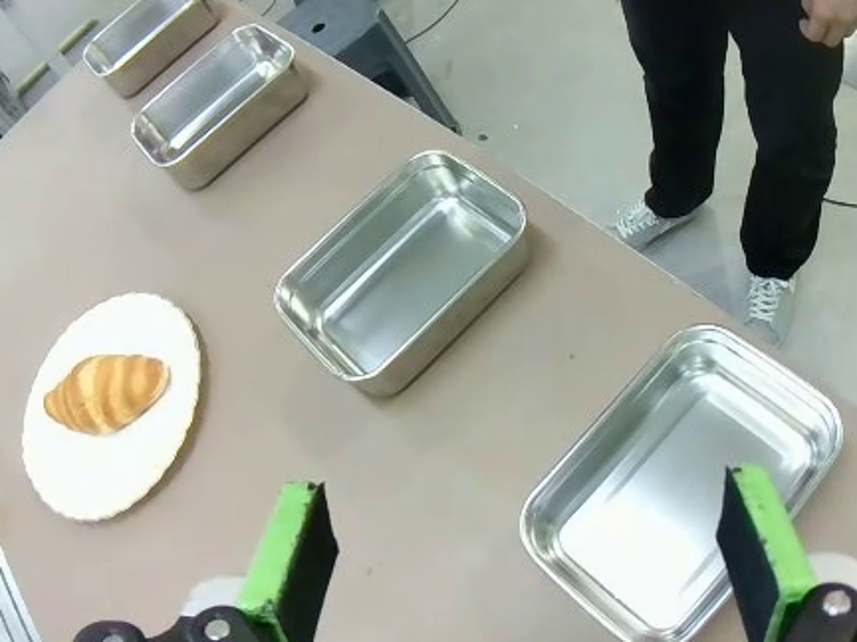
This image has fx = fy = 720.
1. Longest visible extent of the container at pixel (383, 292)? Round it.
7 inches end to end.
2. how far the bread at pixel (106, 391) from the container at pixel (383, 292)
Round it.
Around 10 inches.
